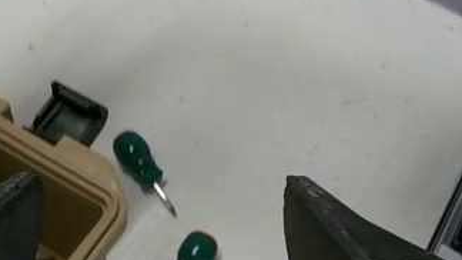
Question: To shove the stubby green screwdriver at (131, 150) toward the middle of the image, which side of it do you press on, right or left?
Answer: left

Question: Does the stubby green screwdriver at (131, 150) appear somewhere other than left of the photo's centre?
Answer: no

